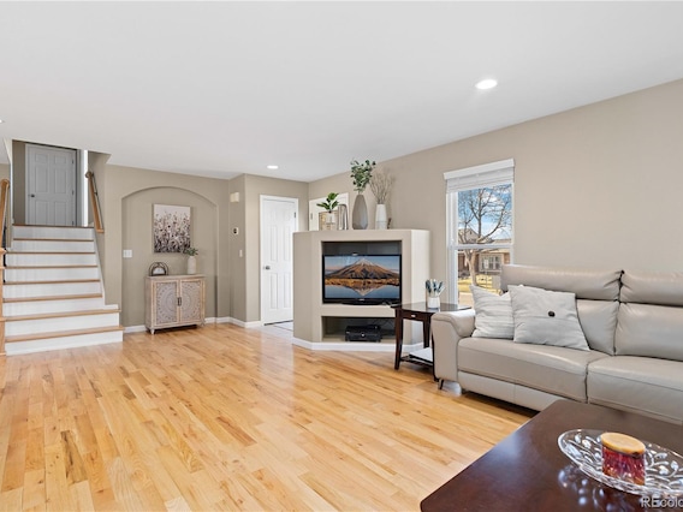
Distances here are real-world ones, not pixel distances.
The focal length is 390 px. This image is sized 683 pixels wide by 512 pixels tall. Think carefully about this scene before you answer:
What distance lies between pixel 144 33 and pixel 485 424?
3.13 metres

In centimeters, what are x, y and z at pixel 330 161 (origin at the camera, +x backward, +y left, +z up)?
(-515, 16, 125)

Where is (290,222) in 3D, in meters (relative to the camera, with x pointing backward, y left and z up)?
(-6.42, 0.85, 0.55)

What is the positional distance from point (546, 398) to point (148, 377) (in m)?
3.22

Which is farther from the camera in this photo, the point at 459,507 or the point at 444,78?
the point at 444,78

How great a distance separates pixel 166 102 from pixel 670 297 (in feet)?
12.9

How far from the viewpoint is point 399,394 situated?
10.1 feet

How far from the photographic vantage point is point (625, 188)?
123 inches

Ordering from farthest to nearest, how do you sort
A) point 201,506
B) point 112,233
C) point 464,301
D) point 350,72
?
1. point 112,233
2. point 464,301
3. point 350,72
4. point 201,506

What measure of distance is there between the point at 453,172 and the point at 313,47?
7.96 ft

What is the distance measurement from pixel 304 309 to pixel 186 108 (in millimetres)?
2567

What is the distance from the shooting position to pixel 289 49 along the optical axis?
2.36m

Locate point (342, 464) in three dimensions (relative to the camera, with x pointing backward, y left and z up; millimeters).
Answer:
(-2047, -2, -1100)

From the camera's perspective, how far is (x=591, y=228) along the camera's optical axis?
3.32 metres

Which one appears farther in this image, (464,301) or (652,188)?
(464,301)

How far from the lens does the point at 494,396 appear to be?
9.29 ft

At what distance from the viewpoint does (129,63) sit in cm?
249

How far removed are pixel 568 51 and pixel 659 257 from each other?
1700 mm

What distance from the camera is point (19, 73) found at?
2604 millimetres

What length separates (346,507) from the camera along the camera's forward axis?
1.70 meters

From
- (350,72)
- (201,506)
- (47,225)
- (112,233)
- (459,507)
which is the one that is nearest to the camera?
(459,507)

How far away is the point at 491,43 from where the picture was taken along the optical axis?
2.32m

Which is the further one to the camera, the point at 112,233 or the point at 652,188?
the point at 112,233
